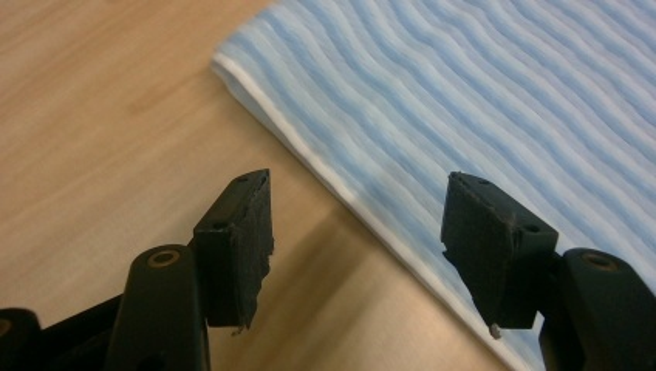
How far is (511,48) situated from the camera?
17.9 centimetres

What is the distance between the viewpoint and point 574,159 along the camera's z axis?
6.54 inches

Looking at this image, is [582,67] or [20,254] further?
[582,67]

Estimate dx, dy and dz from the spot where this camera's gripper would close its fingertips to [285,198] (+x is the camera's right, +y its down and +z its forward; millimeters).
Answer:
(-29, -2, 36)

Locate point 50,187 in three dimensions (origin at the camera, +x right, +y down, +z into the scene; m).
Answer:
(-0.119, 0.001, 0.142)

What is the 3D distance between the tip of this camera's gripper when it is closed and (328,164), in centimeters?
4.3

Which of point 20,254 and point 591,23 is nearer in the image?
point 20,254

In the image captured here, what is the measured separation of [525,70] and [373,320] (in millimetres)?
150

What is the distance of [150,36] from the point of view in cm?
16.4

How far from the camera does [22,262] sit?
0.134 m

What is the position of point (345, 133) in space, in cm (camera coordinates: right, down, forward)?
(0.8, -2.4, 15.8)

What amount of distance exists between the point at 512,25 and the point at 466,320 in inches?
6.19

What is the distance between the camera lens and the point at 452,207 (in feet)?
0.321

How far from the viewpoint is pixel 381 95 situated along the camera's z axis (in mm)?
165

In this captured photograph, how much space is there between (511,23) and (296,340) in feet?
0.642

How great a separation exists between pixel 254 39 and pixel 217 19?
0.086ft

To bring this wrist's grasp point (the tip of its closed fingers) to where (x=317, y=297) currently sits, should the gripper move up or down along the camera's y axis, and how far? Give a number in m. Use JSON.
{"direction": "down", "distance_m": 0.039}

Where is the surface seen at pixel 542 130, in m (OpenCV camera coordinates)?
(0.108, -0.028, 0.168)

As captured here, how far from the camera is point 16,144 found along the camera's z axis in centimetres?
14.5

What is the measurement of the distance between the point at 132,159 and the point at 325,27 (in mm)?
113

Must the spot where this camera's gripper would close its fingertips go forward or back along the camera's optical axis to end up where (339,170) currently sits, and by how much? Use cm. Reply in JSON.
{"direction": "forward", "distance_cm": 3.9}

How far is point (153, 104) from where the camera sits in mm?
155

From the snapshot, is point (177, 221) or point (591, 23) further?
point (591, 23)

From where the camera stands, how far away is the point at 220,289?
0.234 ft

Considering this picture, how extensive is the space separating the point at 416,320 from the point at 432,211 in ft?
0.157
